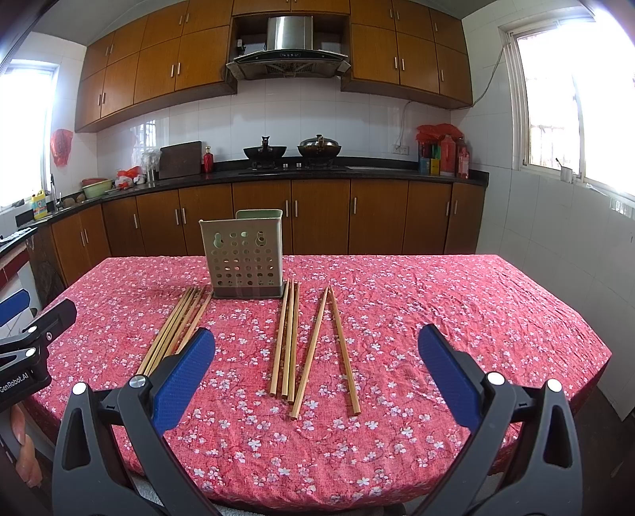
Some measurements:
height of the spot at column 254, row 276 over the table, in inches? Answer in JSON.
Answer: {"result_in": 1.7}
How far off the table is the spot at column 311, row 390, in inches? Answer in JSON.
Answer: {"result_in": 0.0}
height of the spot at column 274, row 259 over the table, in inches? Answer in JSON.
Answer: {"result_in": 3.0}
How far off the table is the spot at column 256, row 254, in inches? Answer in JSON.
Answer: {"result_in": 3.4}
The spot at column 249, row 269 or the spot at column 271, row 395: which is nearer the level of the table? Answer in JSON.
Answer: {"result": "spot at column 271, row 395"}
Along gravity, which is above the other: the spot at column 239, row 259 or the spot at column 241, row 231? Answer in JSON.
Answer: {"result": "spot at column 241, row 231"}
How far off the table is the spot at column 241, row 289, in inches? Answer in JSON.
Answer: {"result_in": 0.8}
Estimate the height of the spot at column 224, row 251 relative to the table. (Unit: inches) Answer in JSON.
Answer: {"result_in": 3.6}
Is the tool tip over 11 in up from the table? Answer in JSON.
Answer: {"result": false}
